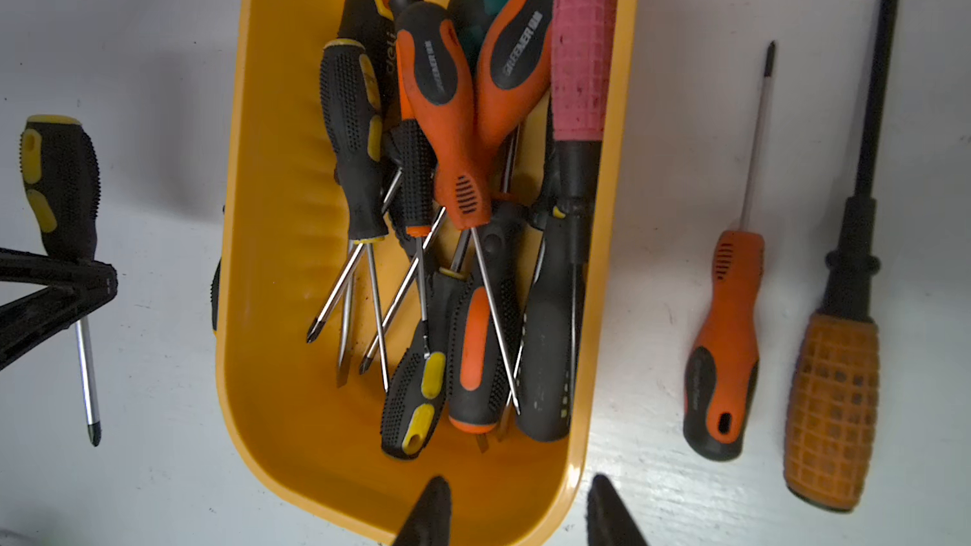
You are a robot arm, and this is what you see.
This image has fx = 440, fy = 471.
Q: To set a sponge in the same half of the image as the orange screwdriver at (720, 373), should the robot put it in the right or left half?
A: Right
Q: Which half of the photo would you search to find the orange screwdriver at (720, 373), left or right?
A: Right
